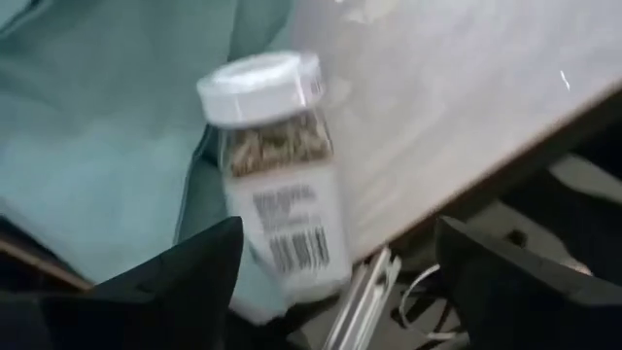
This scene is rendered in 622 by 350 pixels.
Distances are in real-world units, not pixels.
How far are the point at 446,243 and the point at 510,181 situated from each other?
11.5 cm

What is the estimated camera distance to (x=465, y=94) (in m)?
0.157

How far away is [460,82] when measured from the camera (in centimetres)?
15.3

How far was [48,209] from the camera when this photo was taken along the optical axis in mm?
154

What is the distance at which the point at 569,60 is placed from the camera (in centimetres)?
15.2

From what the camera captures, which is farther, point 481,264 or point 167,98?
point 167,98

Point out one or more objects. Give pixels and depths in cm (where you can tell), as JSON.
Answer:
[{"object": "white-topped jar", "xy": [277, 165]}, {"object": "teal cloth", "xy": [108, 137], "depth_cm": 15.5}]

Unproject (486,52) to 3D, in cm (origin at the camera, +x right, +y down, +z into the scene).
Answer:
(8.1, -5.9, 14.6)

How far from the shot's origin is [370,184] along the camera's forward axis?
180mm

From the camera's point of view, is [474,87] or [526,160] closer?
[474,87]

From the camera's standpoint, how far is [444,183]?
0.606 feet

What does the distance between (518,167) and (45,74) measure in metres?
0.243

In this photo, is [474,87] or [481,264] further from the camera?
[474,87]

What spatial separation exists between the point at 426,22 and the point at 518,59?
5.2 centimetres

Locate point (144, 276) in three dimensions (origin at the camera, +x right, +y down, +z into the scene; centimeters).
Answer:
(-3.5, 2.0, 6.4)

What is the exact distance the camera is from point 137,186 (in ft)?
0.532

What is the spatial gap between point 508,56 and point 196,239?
0.519 ft

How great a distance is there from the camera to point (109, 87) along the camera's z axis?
0.472ft
